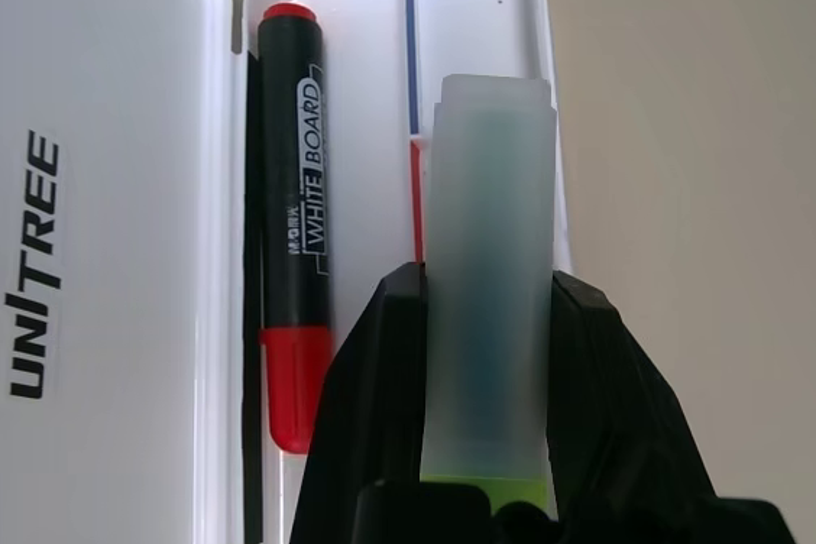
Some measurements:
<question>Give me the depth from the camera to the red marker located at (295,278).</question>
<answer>0.149 metres</answer>
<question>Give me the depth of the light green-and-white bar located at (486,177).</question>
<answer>0.109 metres</answer>
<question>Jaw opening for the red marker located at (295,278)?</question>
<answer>0.016 metres</answer>
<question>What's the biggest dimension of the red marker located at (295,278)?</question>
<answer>0.124 metres</answer>
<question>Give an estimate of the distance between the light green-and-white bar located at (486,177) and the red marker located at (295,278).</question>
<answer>0.065 metres</answer>
